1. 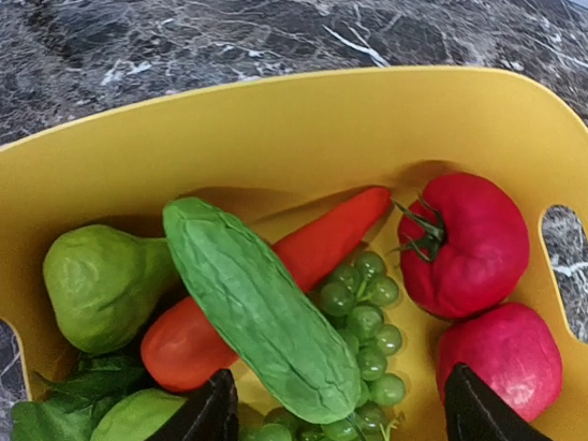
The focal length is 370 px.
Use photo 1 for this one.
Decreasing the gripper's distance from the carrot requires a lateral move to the left.
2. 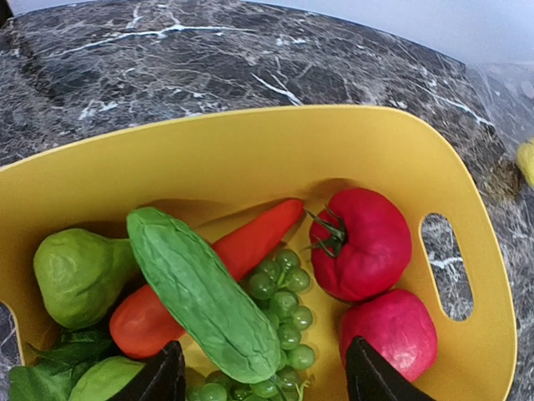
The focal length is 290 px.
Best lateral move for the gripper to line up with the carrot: left.
